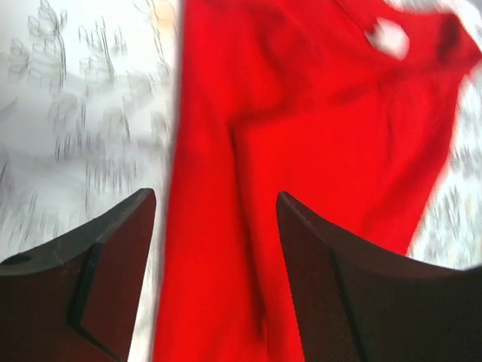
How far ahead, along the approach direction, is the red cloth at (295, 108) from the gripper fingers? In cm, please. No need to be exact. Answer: 9 centimetres more.
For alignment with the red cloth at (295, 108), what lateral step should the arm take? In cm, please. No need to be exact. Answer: Maybe 6 centimetres right.
